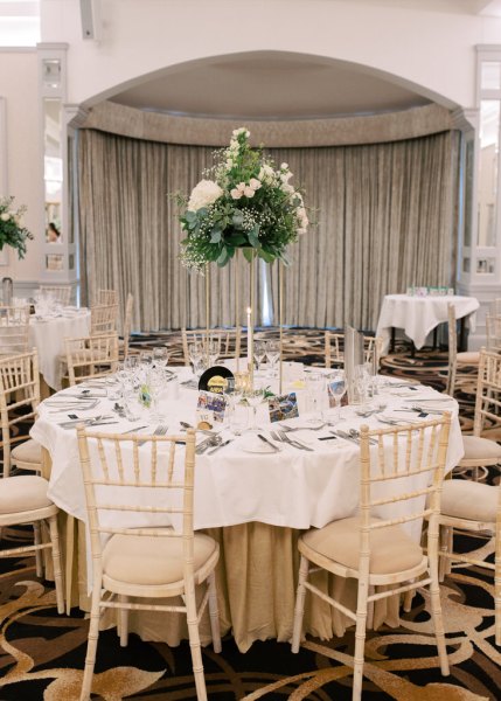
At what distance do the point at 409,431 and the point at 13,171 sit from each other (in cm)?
886

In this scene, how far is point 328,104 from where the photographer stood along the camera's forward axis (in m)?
12.5

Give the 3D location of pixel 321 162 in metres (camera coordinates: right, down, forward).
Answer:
(1.20, -3.16, 13.04)

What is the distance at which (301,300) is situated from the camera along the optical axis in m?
13.5

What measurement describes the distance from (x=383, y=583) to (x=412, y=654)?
54 cm

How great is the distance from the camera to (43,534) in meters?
3.67

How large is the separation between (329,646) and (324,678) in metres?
0.23

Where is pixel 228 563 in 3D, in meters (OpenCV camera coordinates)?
(-0.09, 0.84, 3.05)

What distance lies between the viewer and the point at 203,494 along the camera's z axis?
2.89 m

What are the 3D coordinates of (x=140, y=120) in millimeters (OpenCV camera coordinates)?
(-1703, -3560, 12016)

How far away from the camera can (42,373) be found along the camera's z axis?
22.0 ft

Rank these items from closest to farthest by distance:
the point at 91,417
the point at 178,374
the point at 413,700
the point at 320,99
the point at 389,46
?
the point at 413,700 < the point at 91,417 < the point at 178,374 < the point at 389,46 < the point at 320,99

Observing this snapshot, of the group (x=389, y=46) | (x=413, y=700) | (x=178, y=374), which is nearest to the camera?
(x=413, y=700)

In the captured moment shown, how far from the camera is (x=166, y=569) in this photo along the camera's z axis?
104 inches

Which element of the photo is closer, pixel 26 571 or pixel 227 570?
pixel 227 570

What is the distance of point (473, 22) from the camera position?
9.72m

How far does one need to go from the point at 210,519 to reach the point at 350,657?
0.78 meters

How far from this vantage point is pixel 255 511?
2.92 metres

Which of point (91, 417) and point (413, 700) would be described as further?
point (91, 417)

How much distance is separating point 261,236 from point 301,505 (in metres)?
1.28

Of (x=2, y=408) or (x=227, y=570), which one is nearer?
(x=227, y=570)

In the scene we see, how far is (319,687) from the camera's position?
2807mm

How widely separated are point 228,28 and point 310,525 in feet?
25.9
